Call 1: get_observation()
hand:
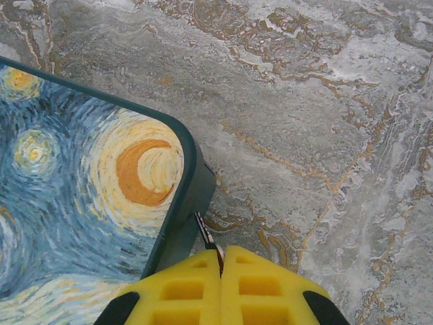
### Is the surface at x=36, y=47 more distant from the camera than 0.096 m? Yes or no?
Yes

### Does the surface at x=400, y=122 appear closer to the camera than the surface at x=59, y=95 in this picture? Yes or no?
No

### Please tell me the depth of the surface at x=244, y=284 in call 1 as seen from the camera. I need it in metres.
Approx. 0.072 m

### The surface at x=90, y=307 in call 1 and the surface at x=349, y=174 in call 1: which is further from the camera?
The surface at x=349, y=174 in call 1

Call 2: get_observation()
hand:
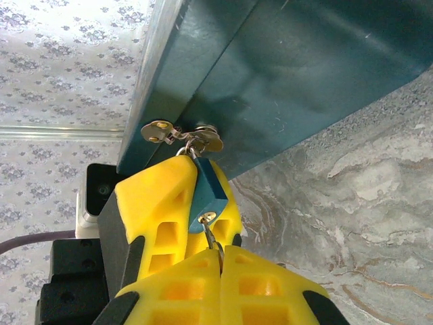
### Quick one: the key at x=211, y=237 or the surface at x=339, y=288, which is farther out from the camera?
The surface at x=339, y=288

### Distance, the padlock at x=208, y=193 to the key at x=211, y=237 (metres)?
Approx. 0.019 m

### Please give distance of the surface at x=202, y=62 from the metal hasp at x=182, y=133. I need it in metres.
Approx. 0.045 m

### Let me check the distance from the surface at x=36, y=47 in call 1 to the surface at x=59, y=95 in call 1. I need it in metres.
Approx. 0.127 m

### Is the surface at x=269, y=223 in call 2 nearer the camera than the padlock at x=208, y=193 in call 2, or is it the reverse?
The padlock at x=208, y=193 in call 2

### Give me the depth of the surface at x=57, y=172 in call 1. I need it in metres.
Approx. 0.086 m

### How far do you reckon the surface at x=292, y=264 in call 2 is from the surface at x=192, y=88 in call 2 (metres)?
Approx. 0.140 m

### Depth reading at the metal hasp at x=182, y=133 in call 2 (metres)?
Approx. 0.123 m

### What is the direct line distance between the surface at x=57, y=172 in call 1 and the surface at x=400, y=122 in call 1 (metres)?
Approx. 0.167 m

